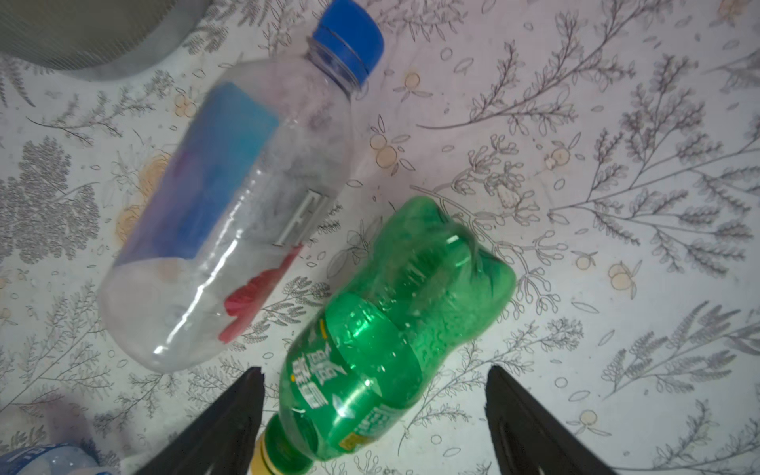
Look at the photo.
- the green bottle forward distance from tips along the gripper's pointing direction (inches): 0.6
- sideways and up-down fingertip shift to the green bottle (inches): right by 0.2, up by 0.4
